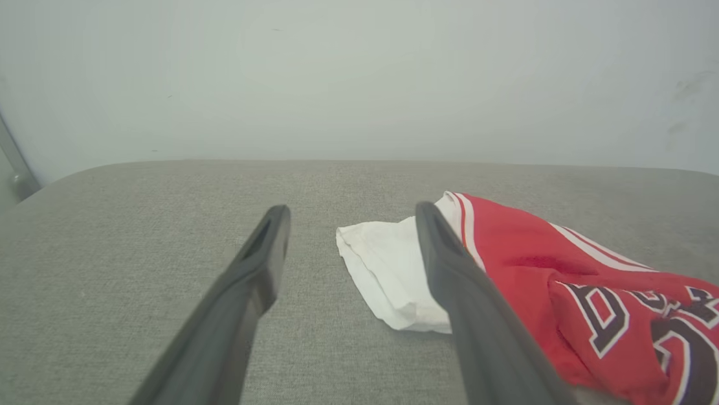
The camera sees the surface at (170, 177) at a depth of 40.6 centimeters.
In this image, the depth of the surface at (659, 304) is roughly 18.5 centimeters.
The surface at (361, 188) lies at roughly 38.6 centimeters from the camera.
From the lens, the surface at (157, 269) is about 26.7 centimeters away.
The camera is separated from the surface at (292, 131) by 61.9 centimeters.
